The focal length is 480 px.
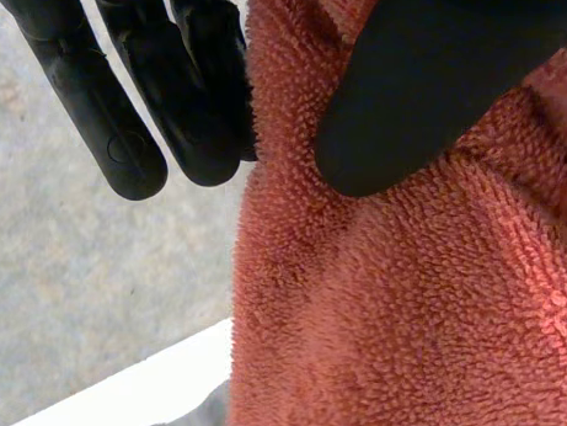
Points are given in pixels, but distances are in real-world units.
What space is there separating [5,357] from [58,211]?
20.9cm

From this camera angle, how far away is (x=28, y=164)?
2.029ft

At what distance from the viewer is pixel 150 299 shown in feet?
2.272

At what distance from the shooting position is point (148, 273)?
0.687 metres

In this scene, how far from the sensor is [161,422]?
0.495m

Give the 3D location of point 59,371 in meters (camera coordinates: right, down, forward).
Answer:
(-0.310, 0.219, 0.665)

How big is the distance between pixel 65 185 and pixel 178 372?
0.290 meters

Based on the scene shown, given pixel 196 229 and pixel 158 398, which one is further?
pixel 196 229

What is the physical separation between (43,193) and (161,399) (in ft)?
1.006

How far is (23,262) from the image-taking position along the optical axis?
0.632 m

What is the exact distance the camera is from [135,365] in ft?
2.275

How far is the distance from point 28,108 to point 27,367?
349mm

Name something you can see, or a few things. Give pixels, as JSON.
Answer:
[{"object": "orange towel", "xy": [424, 321]}]

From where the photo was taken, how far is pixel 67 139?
0.630 m

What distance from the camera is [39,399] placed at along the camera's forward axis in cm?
66.1

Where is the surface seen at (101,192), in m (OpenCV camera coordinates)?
(-0.250, -0.028, 0.653)
